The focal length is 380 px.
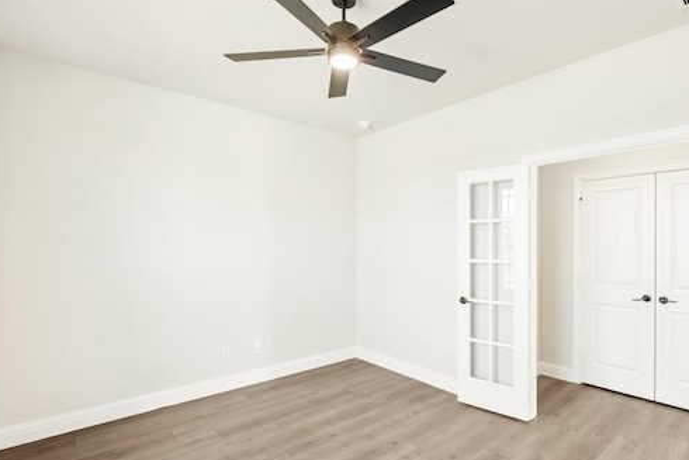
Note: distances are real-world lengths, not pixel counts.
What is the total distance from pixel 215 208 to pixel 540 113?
10.4 feet

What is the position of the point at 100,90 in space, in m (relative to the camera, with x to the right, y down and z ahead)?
(-2.01, -1.16, 3.48)

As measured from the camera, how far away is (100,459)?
2825mm

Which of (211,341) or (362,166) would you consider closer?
(211,341)

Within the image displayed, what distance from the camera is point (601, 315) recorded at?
12.2 feet

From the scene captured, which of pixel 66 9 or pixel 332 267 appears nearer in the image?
pixel 66 9

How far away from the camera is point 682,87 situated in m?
2.23

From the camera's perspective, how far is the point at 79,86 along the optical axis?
340 centimetres

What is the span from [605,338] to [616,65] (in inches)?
105

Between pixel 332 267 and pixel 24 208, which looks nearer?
pixel 24 208

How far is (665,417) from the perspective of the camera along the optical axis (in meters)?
2.95

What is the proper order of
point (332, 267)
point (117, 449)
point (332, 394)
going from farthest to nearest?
point (332, 267), point (332, 394), point (117, 449)

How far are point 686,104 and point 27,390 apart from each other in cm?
507

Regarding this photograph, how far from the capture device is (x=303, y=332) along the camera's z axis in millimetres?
4546

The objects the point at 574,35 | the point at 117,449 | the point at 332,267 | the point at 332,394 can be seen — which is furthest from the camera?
the point at 332,267

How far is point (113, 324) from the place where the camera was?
3.46 m

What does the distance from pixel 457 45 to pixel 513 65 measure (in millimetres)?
580

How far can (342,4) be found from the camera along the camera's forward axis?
2.15m

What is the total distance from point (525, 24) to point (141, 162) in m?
3.29

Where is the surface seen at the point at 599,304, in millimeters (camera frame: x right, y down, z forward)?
(2714, 791, 3718)

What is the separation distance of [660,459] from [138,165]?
4.73 m

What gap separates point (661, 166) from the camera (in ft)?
10.7

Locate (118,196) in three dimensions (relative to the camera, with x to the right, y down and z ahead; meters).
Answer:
(-1.91, -0.28, 3.53)
